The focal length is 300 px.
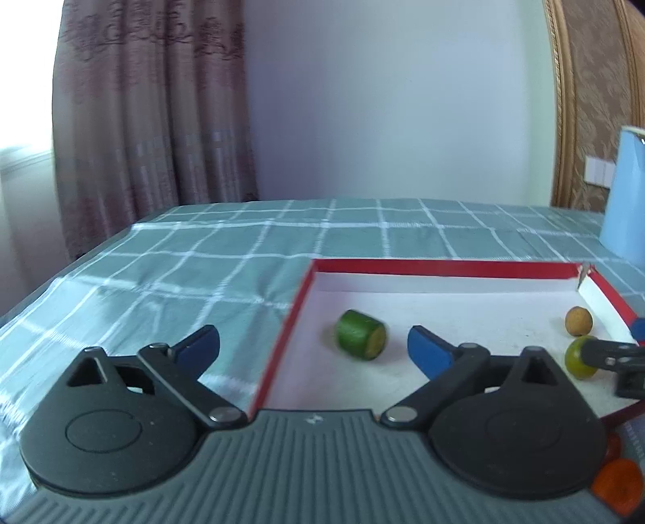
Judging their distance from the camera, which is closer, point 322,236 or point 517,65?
point 322,236

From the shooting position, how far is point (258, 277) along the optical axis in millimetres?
337

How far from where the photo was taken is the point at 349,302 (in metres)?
0.282

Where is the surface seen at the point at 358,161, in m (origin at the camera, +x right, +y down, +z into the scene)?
(0.171, -0.371, 1.131)

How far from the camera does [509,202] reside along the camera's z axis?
0.951 meters

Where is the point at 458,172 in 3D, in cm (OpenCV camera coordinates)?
(53.1, -30.9, 99.6)

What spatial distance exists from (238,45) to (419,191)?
0.999m

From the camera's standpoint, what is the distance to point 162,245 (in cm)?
44.3

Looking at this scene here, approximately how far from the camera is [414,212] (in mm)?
530

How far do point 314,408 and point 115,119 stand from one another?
897 mm

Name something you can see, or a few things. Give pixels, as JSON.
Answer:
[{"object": "orange fruit", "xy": [618, 479]}, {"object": "green tomato", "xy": [578, 357]}, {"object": "brown longan", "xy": [578, 321]}]

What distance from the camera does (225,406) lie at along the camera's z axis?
64 mm

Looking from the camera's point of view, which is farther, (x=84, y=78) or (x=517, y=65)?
(x=517, y=65)

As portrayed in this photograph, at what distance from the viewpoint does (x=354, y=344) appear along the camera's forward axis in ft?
0.669

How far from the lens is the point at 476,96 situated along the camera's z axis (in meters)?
0.851

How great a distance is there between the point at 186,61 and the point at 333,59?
1.814ft

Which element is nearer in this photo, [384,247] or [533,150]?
[384,247]

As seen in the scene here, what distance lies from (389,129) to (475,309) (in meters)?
0.950
